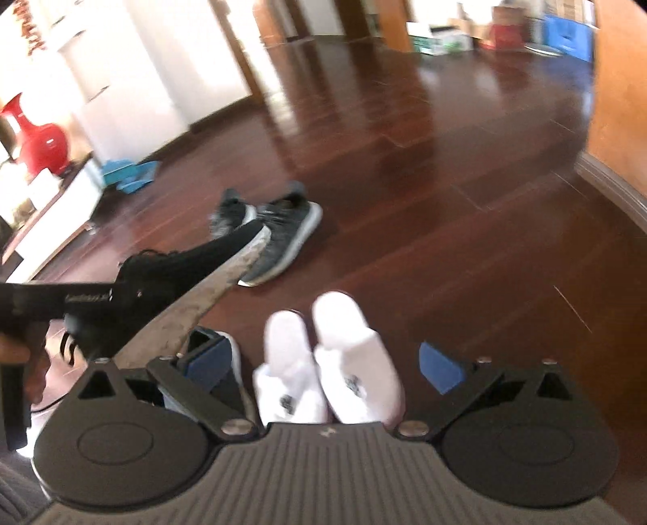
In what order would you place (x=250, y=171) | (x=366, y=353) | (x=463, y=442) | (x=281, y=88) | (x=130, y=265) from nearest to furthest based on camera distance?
(x=463, y=442) < (x=130, y=265) < (x=366, y=353) < (x=250, y=171) < (x=281, y=88)

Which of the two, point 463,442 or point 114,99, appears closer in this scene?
point 463,442

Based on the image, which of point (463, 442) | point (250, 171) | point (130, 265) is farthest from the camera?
point (250, 171)

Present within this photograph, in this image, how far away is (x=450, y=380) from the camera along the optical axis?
0.094 metres

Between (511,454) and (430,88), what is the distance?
4.464ft

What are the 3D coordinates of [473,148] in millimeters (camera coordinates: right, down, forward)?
(413, -342, 725)

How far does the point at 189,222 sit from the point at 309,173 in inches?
16.90

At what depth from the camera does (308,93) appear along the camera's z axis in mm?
1373

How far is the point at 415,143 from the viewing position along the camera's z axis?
31.90 inches

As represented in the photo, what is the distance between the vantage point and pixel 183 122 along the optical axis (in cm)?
142.3

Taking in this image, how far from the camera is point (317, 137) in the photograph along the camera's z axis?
39.47 inches

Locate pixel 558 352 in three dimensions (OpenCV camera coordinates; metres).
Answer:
(0.375, 0.134, 0.363)

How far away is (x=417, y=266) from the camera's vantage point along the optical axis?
55.2 centimetres

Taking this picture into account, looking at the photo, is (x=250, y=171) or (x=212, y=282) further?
(x=250, y=171)

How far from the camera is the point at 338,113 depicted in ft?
3.588

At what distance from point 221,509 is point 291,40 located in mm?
4549

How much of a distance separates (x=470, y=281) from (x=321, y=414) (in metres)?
0.341

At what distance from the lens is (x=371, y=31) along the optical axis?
228.3 centimetres

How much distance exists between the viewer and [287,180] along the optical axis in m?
0.873

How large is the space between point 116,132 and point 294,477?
6.226ft

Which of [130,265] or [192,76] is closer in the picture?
[130,265]

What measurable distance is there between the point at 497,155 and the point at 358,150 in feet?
1.376

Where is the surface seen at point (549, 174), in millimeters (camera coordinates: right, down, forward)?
(574, -245, 588)
